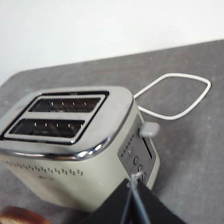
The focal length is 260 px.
Input: How far is the raised button at pixel (136, 161) from where the fingertips are?
Output: Distance from the fingertips to the raised button at pixel (136, 161): 26.2 cm.
